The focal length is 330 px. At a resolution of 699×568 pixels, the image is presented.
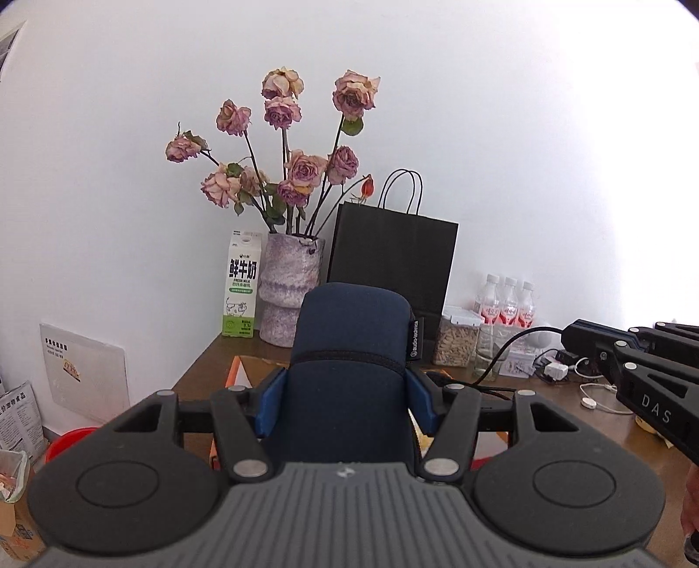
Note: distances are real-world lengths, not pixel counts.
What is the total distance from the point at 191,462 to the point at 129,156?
0.958 m

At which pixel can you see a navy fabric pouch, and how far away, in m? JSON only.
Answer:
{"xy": [350, 350], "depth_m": 0.136}

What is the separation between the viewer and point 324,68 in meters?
0.693

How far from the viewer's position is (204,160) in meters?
0.723

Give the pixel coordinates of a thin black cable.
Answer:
(496, 358)

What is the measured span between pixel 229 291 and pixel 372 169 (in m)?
0.440

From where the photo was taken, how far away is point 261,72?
685 mm

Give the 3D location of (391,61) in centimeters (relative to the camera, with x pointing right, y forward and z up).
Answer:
(11.5, 69.6, 60.5)

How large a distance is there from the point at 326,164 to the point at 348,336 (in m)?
0.501

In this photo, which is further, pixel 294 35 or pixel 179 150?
pixel 294 35

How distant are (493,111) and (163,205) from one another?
92.3cm

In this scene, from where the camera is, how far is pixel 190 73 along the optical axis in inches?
26.32

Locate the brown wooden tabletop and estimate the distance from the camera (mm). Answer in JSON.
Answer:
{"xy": [205, 372], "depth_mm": 525}

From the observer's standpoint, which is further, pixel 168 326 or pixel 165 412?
pixel 168 326

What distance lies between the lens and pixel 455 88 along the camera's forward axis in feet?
2.348

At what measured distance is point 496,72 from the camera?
708 millimetres

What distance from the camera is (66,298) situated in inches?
30.06

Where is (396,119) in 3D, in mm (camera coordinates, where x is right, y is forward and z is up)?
(121, 727, 431)

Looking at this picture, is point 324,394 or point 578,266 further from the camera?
point 578,266

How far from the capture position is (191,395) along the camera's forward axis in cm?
44.3
